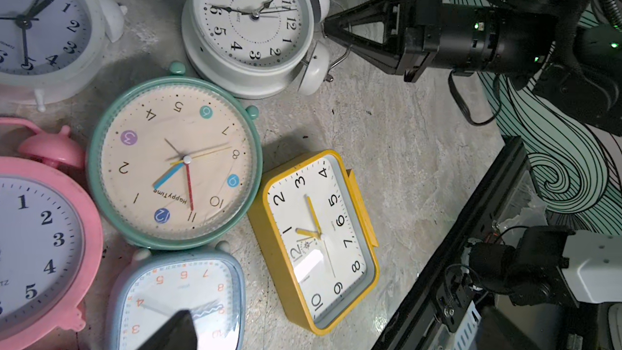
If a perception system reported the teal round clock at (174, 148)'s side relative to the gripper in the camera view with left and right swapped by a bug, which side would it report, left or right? Right.
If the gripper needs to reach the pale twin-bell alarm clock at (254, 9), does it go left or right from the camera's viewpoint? Left.
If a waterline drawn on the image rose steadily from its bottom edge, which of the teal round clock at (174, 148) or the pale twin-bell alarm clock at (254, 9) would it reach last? The pale twin-bell alarm clock.
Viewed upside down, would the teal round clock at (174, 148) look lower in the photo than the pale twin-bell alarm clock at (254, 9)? No.
